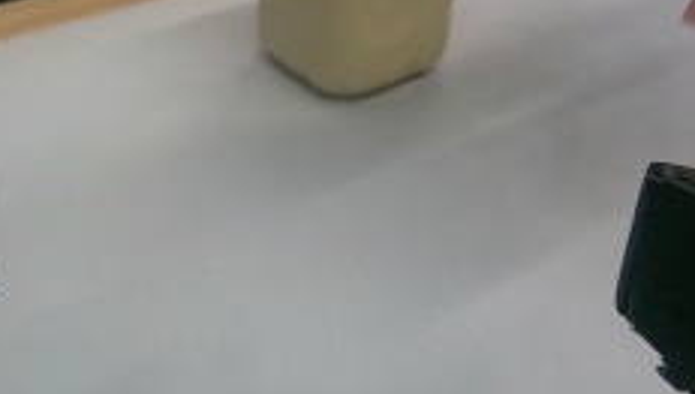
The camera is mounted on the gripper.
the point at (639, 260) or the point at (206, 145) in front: point at (639, 260)
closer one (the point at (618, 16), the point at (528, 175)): point at (528, 175)
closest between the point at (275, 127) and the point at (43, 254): point at (43, 254)
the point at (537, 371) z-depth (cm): 22.5
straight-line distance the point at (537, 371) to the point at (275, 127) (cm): 15.7
